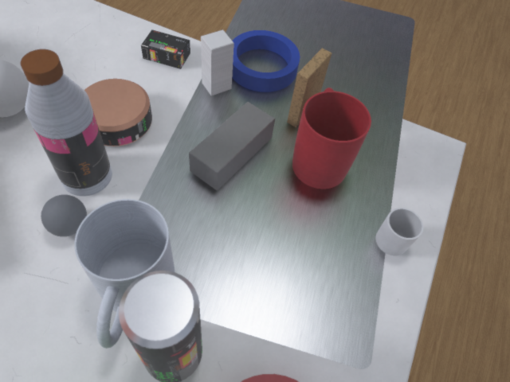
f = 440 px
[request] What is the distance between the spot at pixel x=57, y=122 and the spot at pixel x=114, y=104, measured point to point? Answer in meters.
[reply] 0.134
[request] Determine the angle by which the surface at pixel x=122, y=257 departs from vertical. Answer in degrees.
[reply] 90
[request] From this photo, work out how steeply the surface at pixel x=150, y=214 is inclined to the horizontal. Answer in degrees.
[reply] 90
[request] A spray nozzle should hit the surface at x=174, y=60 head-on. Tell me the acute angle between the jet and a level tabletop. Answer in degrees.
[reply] 0
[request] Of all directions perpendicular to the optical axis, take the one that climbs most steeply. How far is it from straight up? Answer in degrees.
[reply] 57
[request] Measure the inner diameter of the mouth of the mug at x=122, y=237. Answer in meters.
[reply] 0.073
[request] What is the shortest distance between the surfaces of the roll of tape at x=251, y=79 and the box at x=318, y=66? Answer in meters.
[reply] 0.034
